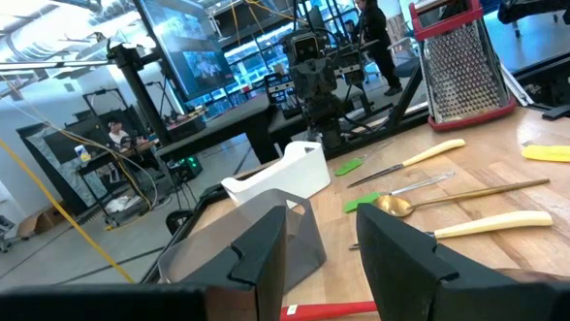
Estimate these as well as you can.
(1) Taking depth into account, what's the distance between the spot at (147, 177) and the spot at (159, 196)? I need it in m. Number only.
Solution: 0.330
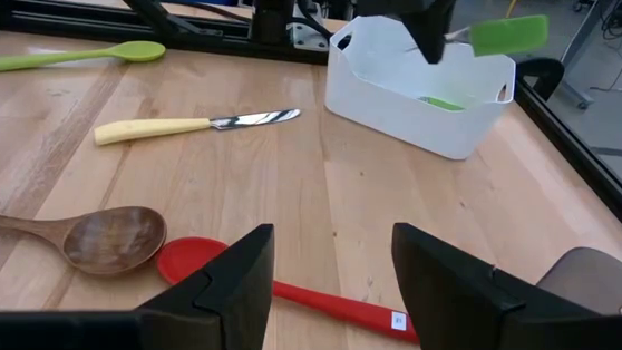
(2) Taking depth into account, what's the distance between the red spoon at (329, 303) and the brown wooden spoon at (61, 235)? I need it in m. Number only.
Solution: 0.194
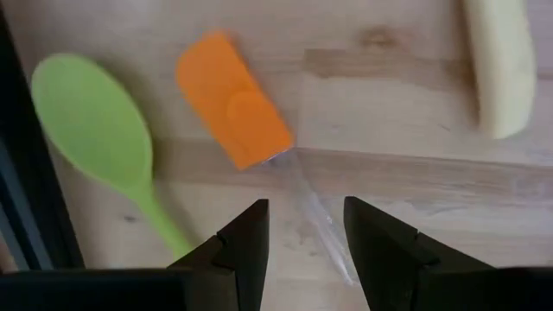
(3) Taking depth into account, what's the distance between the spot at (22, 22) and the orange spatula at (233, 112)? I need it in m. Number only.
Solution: 0.100
